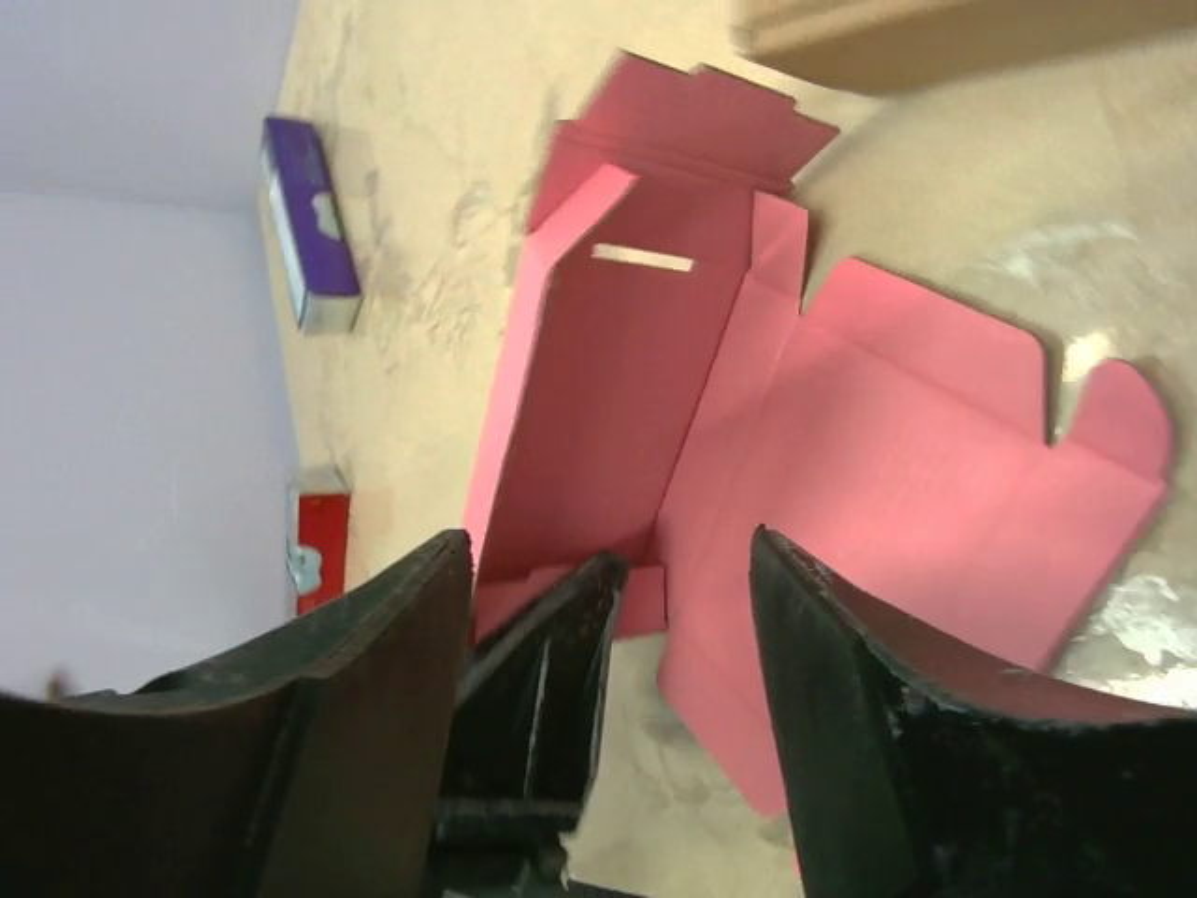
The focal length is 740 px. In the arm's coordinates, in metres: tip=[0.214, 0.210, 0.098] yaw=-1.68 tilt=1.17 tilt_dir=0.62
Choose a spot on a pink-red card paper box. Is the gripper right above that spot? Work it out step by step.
Pink-red card paper box: at (670, 412)
Spot straight below the gripper: (886, 506)
Gap right in the picture ≈ -0.067 m
Gap up in the picture ≈ 0.023 m
Picture right, in the arm's axes = (cos(yaw), sin(yaw)) = (cos(-1.68), sin(-1.68)) = (-0.109, -0.994)
Picture up, in the arm's axes = (-sin(yaw), cos(yaw)) = (0.994, -0.109)
Move = gap right × picture right + gap up × picture up = -0.067 × (-0.109, -0.994) + 0.023 × (0.994, -0.109) = (0.030, 0.064) m
New position = tip + move = (0.214, 0.210) + (0.030, 0.064) = (0.244, 0.274) m
Distance to move = √(0.030² + 0.064²) = 0.071 m
Lined up (within 0.02 m)? 0.071 ≥ 0.02, so no
